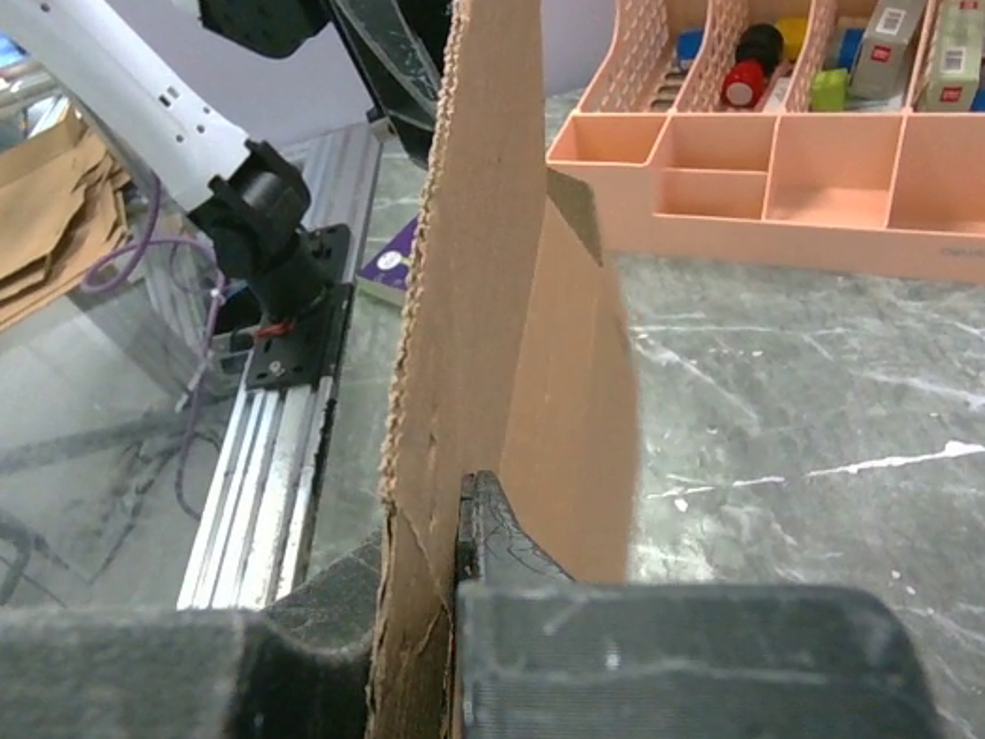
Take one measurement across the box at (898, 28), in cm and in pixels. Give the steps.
Physical size ≈ 3.7 cm
Edges: (870, 20), (917, 34)
Apparent size = √((917 - 870)² + (34 - 20)²) = 49 px
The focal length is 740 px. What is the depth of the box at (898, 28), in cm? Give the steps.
Distance from the camera = focal length × physical size / apparent size = 740 × 3.7 / 49 = 55.9 cm
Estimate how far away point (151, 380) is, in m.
0.70
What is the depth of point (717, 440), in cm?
48.0
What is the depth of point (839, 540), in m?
0.42
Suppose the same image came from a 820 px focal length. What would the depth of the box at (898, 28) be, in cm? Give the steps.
Distance from the camera = focal length × physical size / apparent size = 820 × 3.7 / 49 = 61.9 cm
